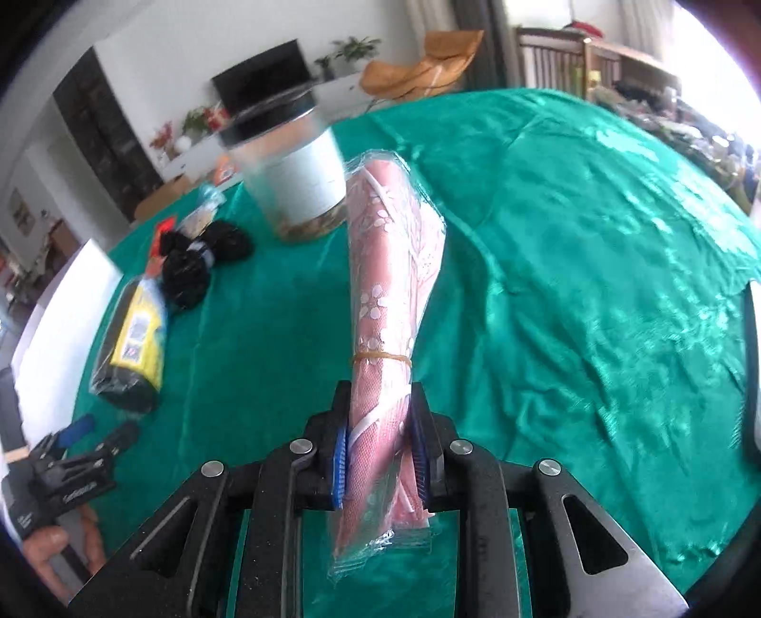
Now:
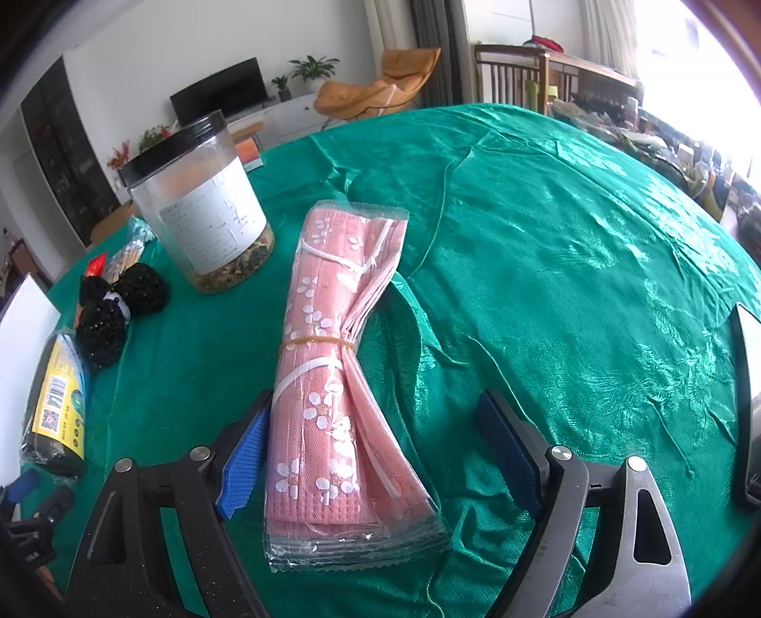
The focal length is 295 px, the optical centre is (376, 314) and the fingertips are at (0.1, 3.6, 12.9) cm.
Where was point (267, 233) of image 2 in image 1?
[347, 197]
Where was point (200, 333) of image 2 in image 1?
[289, 276]
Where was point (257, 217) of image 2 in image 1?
[341, 182]
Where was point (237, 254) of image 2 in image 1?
[325, 210]
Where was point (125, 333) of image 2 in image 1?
[209, 278]
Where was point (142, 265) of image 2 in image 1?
[222, 222]
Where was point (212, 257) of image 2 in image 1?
[304, 210]
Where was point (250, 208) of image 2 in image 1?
[336, 174]
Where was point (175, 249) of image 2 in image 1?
[270, 202]
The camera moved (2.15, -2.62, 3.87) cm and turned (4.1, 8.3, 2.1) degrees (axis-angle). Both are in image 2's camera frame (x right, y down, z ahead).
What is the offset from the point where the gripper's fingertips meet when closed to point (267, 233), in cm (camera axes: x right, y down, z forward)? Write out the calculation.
Same point in image 1: (347, 197)
Lens distortion: too large to triangulate
Estimated depth ≈ 21.2 cm
Right of the camera ≈ -8.5 cm
Down from the camera ≈ -6.3 cm
Offset = (right, down, depth) − fingertips = (-8.5, -6.3, 21.2) − (0.1, 3.6, 12.9) = (-8.6, -9.9, 8.3) cm
If I closed now, would that point be between the fingertips? no
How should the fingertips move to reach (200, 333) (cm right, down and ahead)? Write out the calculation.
Same point in image 1: (289, 276)
Lens distortion: too large to triangulate
Estimated depth ≈ 17.4 cm
Right of the camera ≈ -11.9 cm
Down from the camera ≈ 1.3 cm
Offset = (right, down, depth) − fingertips = (-11.9, 1.3, 17.4) − (0.1, 3.6, 12.9) = (-12.0, -2.3, 4.5) cm
If I closed now, would that point be between the fingertips? no
